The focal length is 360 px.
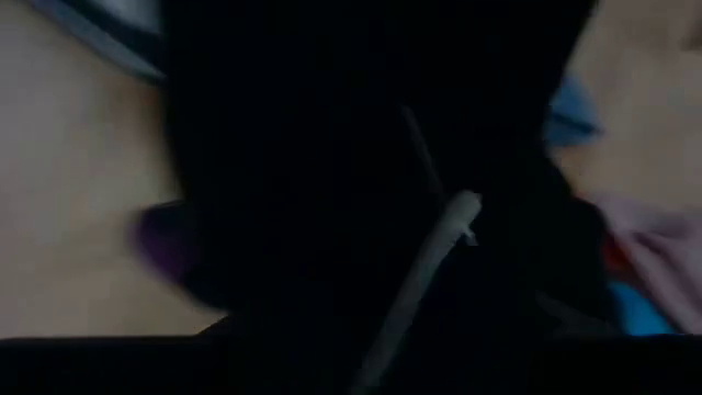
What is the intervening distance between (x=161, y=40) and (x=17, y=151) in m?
0.116

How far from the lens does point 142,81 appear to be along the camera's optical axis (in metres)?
0.252

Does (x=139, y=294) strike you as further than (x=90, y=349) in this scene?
Yes

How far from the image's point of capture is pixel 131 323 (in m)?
0.210

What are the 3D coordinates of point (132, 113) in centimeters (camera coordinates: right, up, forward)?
(-15.4, 6.1, 24.5)

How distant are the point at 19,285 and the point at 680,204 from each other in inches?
19.26

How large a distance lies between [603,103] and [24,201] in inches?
17.78

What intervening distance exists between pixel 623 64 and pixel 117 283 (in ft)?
1.501

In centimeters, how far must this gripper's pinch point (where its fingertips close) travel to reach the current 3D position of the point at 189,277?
15.1

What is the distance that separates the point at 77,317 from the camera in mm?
206

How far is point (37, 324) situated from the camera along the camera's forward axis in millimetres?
202

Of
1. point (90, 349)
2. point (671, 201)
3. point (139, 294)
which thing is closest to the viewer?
point (90, 349)

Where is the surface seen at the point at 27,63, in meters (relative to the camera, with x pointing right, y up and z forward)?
(-0.224, 0.095, 0.242)

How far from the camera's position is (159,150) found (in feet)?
0.789

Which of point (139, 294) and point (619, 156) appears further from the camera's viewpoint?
point (619, 156)

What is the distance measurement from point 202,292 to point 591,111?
347mm

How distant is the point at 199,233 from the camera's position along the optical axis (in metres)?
0.217

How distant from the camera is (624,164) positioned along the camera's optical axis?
30.4 centimetres

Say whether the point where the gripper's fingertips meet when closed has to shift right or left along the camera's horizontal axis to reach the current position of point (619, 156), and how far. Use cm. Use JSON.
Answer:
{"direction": "right", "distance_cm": 22.1}

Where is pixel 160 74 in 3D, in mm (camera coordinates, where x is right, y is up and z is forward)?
(-132, 87, 240)

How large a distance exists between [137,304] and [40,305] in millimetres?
53

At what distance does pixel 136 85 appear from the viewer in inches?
9.86

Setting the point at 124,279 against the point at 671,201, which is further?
the point at 671,201

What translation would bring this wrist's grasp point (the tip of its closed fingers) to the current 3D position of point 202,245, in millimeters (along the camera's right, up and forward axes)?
(-102, -8, 105)

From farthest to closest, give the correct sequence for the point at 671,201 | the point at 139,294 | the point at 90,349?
the point at 671,201 > the point at 139,294 > the point at 90,349

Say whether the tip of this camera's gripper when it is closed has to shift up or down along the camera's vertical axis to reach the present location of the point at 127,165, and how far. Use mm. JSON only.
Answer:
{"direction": "up", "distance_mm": 43}

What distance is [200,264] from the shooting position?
0.212 m
